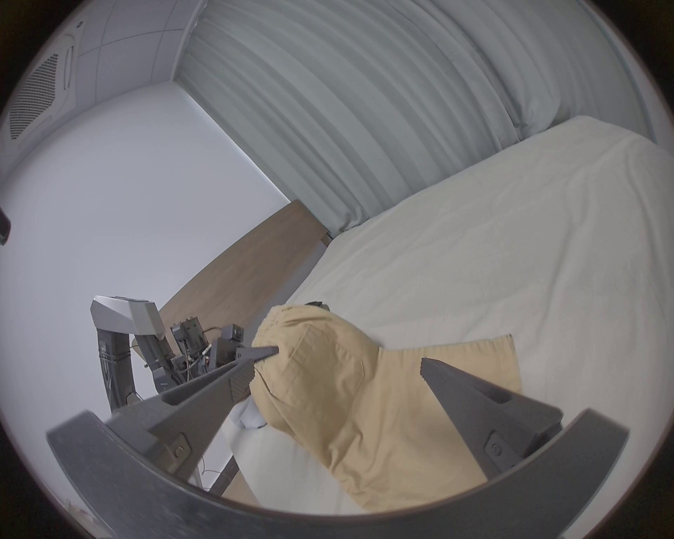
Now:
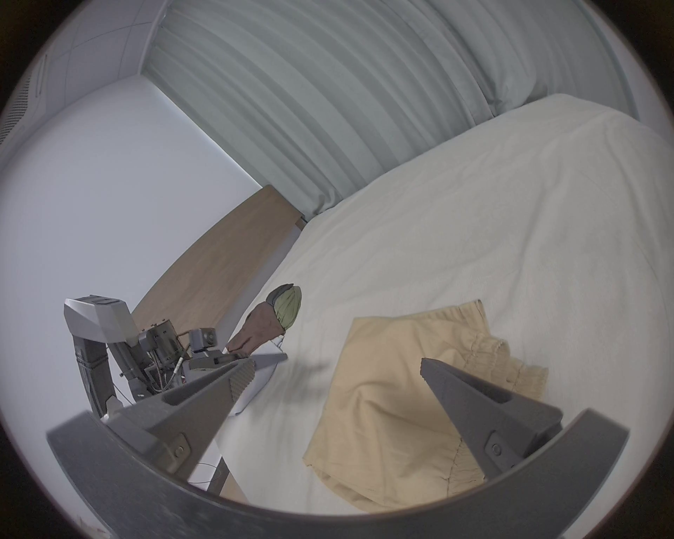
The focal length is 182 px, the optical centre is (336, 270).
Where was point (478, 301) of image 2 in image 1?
[509, 336]
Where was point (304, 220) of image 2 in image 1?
[330, 236]
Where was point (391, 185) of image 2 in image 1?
[420, 208]
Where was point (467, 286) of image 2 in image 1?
[499, 320]
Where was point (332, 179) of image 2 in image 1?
[360, 198]
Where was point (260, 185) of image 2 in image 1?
[289, 200]
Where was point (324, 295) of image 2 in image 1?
[354, 316]
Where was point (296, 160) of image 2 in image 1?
[325, 178]
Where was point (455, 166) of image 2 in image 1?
[485, 194]
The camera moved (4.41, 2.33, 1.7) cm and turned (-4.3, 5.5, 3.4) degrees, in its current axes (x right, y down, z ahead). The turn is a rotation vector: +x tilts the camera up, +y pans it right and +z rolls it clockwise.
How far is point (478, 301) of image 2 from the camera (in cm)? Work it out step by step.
Same point in image 1: (509, 336)
Lens distortion: too large to triangulate
Estimated depth ≈ 19.8 cm
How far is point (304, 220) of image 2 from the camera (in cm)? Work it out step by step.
Same point in image 1: (330, 236)
Lens distortion: small
Corrected for the turn = (330, 236) rotated by (4.3, -5.5, -3.4) degrees = (310, 222)
Parallax in x = 310 - 304 = 6 px, too small to triangulate
Estimated depth ≈ 150.6 cm
